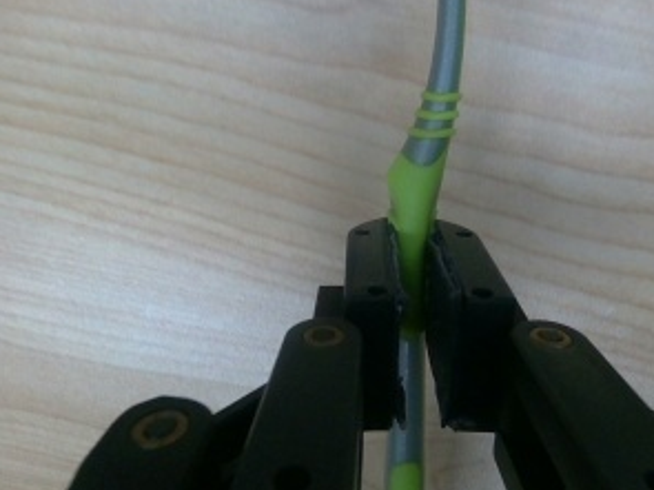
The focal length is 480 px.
Straight-line distance, the surface at (324, 63) to the surface at (506, 369)?
(1) 10.3 centimeters
(2) 7.3 centimeters
1
Straight-line distance, the thin grey-and-green utensil at (435, 116) to the surface at (497, 249)?
(1) 6.5 centimeters
(2) 65.9 centimeters
(3) 14.1 centimeters
(4) 30.4 centimeters
1
Straight-line distance, the surface at (12, 391) to the surface at (550, 52)?
(1) 19.3 centimeters
(2) 34.5 centimeters
(3) 10.8 centimeters
1
Straight-line distance, the surface at (442, 353) to the surface at (131, 251)?
(1) 6.3 centimeters
(2) 10.5 centimeters
(3) 17.6 centimeters
2
From where this photo was taken, how far away is the thin grey-and-green utensil at (435, 116)?
(1) 2.4 centimeters
(2) 3.7 centimeters
(3) 8.8 centimeters
(4) 5.7 centimeters
3
